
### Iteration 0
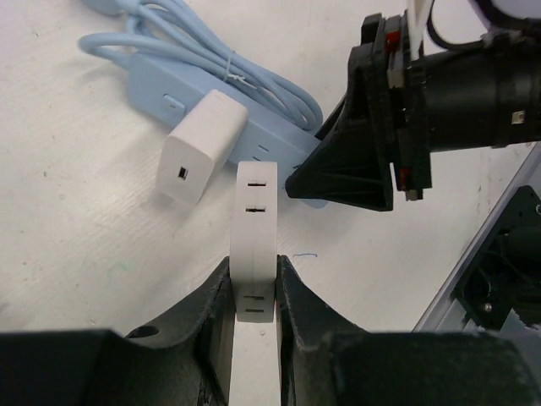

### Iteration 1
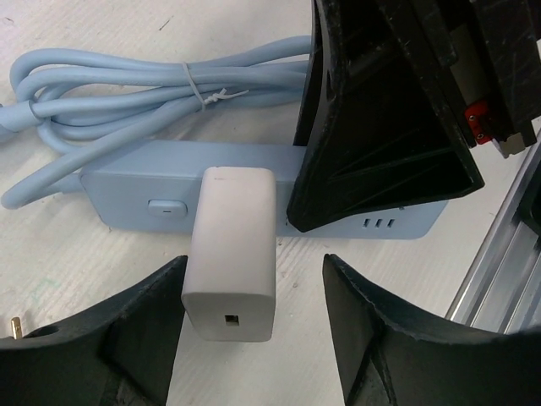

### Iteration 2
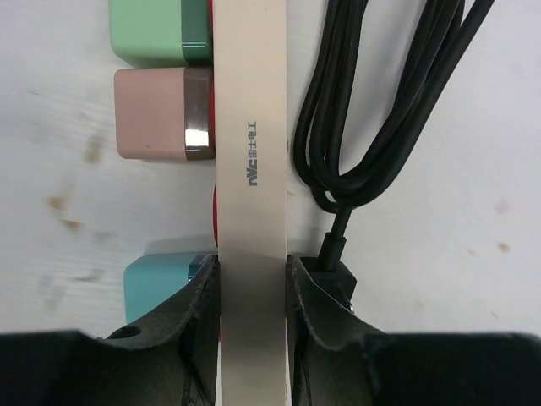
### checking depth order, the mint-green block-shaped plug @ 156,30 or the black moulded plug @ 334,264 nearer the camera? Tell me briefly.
Should be the mint-green block-shaped plug.

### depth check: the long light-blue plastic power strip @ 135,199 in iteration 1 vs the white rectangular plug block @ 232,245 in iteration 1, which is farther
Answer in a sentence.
The long light-blue plastic power strip is more distant.

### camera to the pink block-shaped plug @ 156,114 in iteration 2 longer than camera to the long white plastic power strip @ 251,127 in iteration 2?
Yes

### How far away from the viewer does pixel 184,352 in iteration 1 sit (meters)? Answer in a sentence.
That's 0.193 m.

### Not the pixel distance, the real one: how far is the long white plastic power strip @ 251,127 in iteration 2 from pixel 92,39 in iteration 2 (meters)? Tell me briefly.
Roughly 0.100 m in a straight line.

